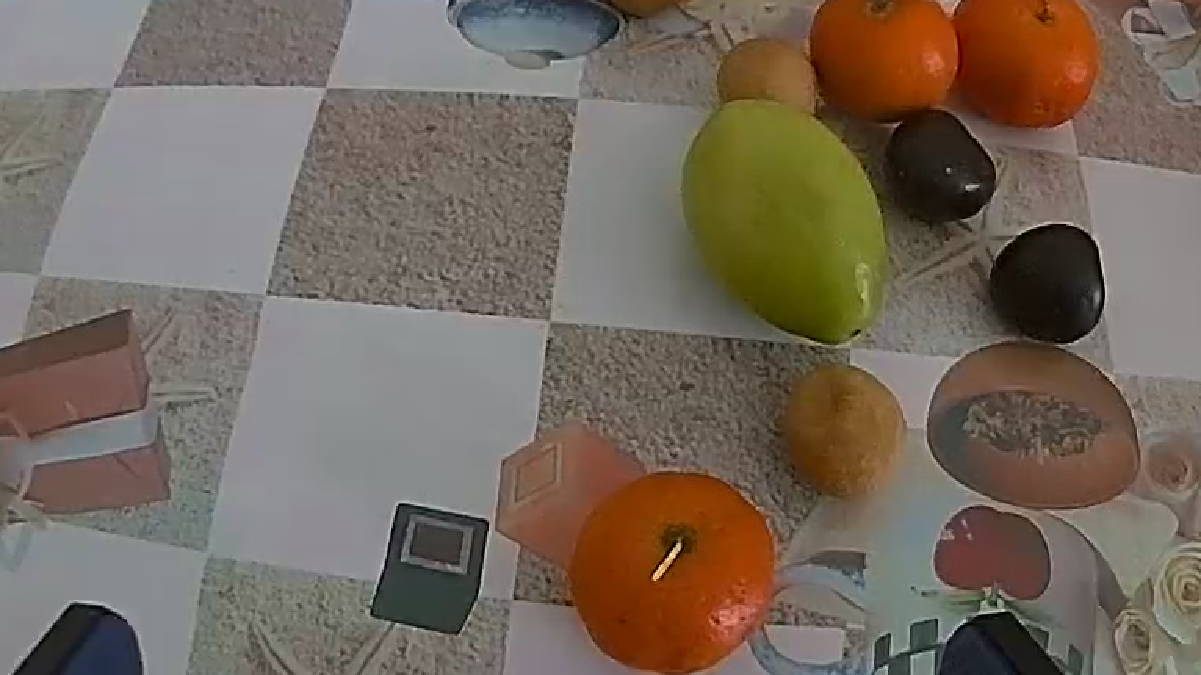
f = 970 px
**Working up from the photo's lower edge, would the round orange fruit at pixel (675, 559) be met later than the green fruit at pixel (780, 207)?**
no

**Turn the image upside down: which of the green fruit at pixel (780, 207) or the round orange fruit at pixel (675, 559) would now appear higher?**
the round orange fruit

